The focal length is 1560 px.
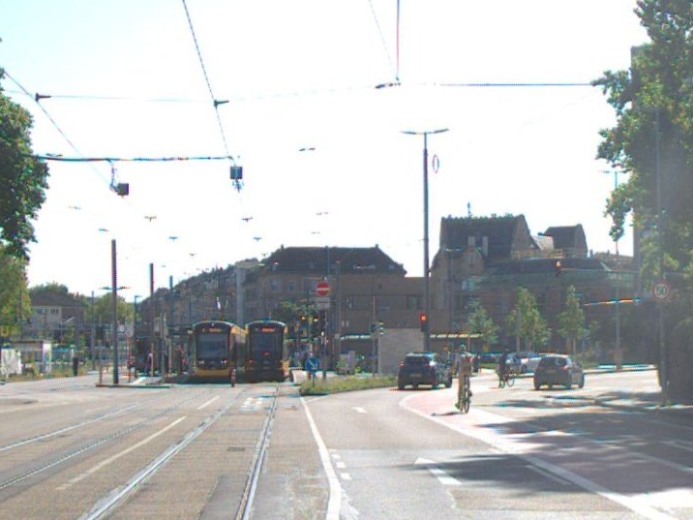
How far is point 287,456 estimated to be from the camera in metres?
23.5

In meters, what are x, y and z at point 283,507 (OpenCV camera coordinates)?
(-0.64, 2.38, 15.70)

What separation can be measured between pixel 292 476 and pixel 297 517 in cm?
494

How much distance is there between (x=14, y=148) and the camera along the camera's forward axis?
46.9 m

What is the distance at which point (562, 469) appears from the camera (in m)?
20.7

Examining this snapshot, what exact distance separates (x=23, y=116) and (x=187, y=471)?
30.0m

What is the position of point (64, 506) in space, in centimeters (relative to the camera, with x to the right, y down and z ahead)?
(-290, 242, 1617)

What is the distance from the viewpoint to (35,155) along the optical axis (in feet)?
161

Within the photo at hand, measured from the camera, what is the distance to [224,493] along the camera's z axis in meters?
17.6

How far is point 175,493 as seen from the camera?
58.2ft

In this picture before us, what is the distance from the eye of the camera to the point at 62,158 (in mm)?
39446

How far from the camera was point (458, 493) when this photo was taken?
17.2m

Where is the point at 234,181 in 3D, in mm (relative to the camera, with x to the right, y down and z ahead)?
(-2675, -1788, 37944)

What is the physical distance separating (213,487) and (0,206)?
107 feet

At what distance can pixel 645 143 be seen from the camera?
52204mm
